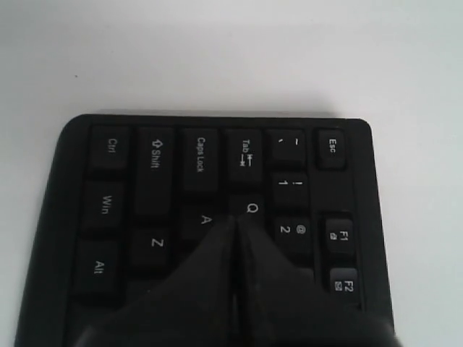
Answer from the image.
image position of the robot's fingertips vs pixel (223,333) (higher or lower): higher
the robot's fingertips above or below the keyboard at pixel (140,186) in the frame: below
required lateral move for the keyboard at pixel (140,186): left
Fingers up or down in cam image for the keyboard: up
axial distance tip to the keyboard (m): 0.03
